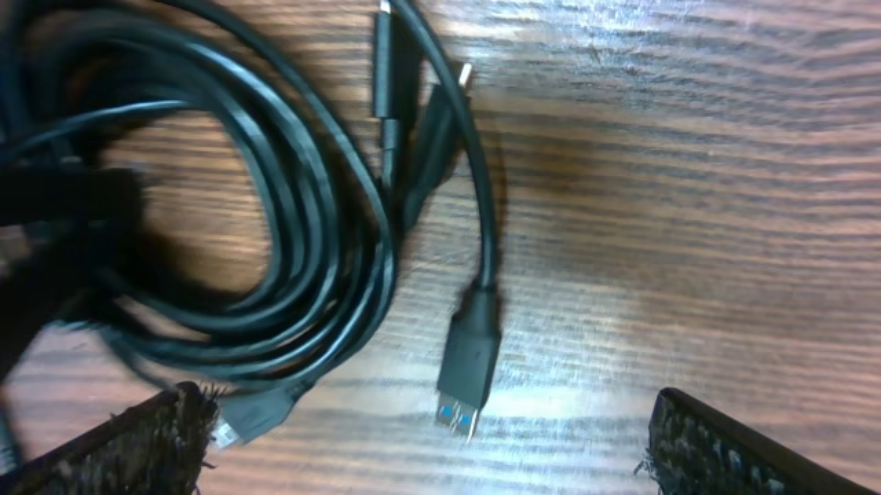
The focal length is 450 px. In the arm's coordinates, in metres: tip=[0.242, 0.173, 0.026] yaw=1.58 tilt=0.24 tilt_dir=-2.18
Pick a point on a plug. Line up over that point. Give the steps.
Plug: pixel (475, 329)
Going straight down, the gripper lands at: (455, 349)
Gap right in the picture ≈ 0.005 m
Gap up in the picture ≈ 0.007 m
Picture right, in the arm's axes = (cos(yaw), sin(yaw)) = (cos(1.58), sin(1.58)) = (-0.009, 1.000)
Picture up, in the arm's axes = (-sin(yaw), cos(yaw)) = (-1.000, -0.009)
Move = gap right × picture right + gap up × picture up = 0.005 × (-0.009, 1.000) + 0.007 × (-1.000, -0.009) = (-0.007, 0.005) m
New position = tip + move = (0.242, 0.173) + (-0.007, 0.005) = (0.235, 0.178) m
Length of the move = √((-0.007)² + 0.005²) = 0.009 m
Already lined up (within 0.02 m)? 0.009 < 0.02, so yes
